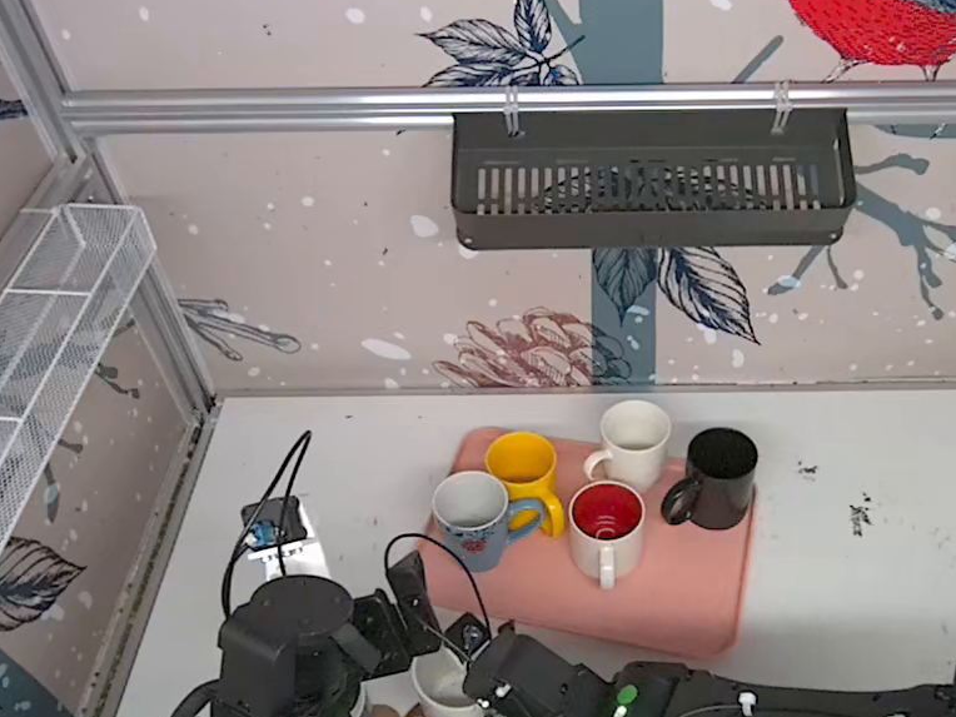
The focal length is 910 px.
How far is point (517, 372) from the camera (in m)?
1.261
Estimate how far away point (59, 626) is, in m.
0.966
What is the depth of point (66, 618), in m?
0.978
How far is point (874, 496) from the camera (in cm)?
111.3
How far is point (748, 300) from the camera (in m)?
1.190
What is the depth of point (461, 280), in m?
1.148
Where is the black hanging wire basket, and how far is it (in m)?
(522, 182), 0.963 m
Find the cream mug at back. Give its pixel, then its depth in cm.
(635, 433), 109.7 cm
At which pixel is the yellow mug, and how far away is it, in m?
(527, 462), 1.059 m
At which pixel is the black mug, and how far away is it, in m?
(716, 488), 1.043 m
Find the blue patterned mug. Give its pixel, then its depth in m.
(473, 548), 0.984 m
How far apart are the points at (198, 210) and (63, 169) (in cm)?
14.6
